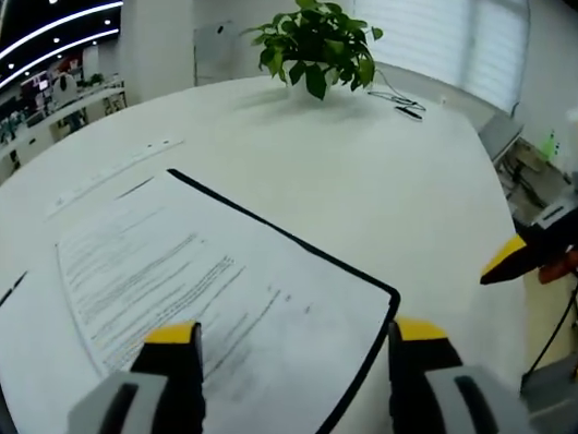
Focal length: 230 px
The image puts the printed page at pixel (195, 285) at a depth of 15 cm.
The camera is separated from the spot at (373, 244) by 21 cm.
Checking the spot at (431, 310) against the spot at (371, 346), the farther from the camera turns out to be the spot at (431, 310).
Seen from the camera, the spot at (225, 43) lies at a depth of 226 cm.
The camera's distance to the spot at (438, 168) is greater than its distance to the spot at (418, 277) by 18 cm.
